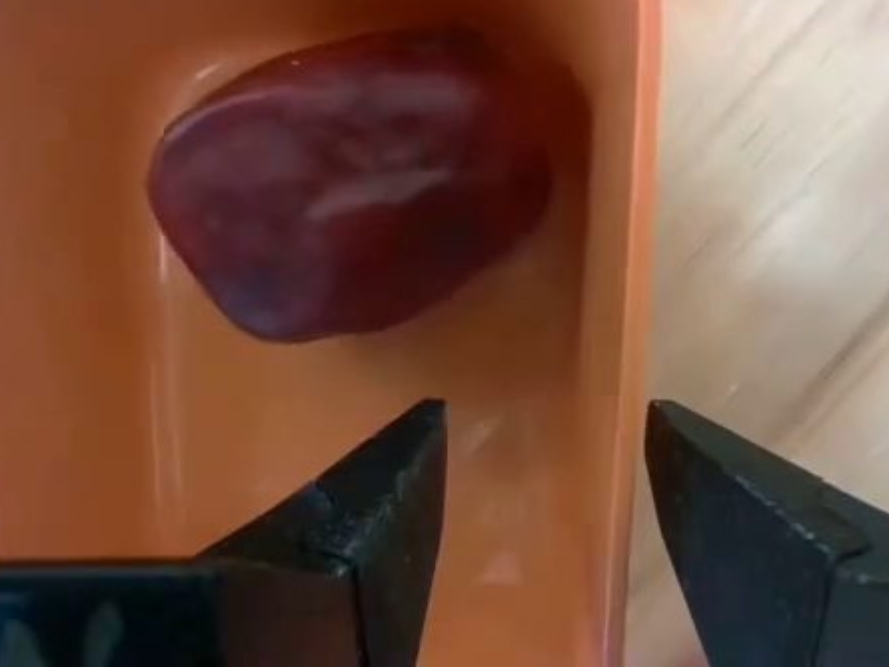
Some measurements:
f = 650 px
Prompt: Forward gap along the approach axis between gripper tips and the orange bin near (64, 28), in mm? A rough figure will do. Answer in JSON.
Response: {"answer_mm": 62}

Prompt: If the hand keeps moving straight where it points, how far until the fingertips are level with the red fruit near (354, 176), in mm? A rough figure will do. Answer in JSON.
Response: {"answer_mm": 26}

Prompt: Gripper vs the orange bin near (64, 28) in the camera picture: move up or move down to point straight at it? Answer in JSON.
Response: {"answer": "up"}

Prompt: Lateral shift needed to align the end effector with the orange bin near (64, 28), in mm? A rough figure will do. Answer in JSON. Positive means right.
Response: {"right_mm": -107}

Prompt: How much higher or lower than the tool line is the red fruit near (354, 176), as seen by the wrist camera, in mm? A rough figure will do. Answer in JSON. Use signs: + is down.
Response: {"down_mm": -38}

